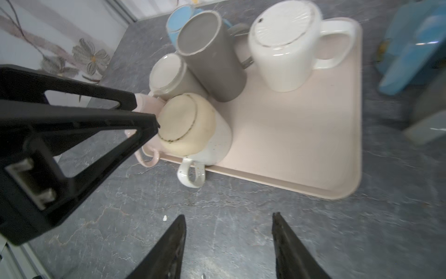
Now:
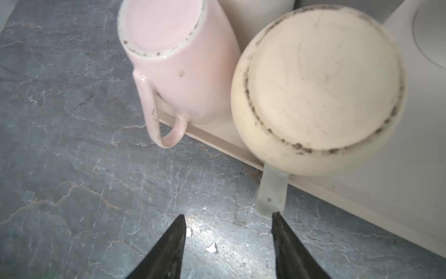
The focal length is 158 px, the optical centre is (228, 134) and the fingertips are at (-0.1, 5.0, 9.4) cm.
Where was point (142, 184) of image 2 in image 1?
[141, 196]
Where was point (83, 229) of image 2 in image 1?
[109, 233]
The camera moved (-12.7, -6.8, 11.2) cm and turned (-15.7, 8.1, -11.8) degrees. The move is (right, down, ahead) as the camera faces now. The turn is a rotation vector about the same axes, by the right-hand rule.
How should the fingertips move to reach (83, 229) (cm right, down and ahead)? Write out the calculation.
Match in image 1: (109, 233)
Lens distortion: small
With the camera's turn undone = (109, 233) rotated by (15.7, -8.1, 11.8) degrees = (71, 161)
Shift in y = 161 - 229 = -68 px
Pixels from centre = 161 - 134 = 27 px
Depth = (focal length * move down - pixels from centre * move ahead) / shift = (158 * (-6.8) - 27 * 11.2) / (-68) = (-1074.4 - 302.4) / (-68) = -1376.8 / (-68) = 20.2 cm
Right of the camera: about -18.6 cm
Down from the camera: about 11.5 cm
From the fingertips = (right, down, depth) - fingertips = (-18.6, 11.5, 20.2) - (-0.1, 5.0, 9.4) = (-18.5, 6.5, 10.8) cm
If I closed now, would that point be between the fingertips? no
